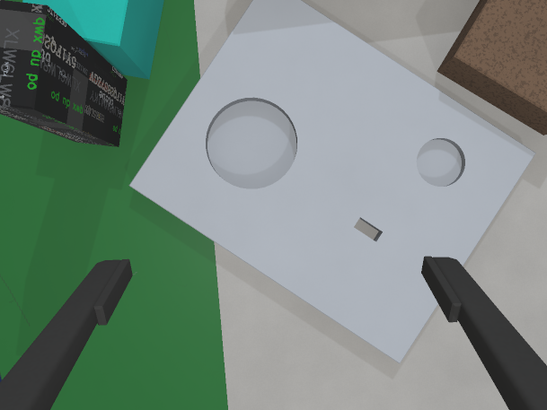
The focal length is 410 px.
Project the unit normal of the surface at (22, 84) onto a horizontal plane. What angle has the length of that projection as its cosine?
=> ~90 degrees
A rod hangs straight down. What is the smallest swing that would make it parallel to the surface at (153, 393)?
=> ~90 degrees
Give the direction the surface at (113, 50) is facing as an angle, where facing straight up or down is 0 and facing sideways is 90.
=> ~90 degrees
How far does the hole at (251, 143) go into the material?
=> ~7 millimetres
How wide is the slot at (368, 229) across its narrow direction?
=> ~7 millimetres
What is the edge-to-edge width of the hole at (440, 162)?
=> ~28 millimetres
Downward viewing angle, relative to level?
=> ~89 degrees
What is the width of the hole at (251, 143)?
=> ~53 millimetres
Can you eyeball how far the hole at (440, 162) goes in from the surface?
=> ~5 millimetres
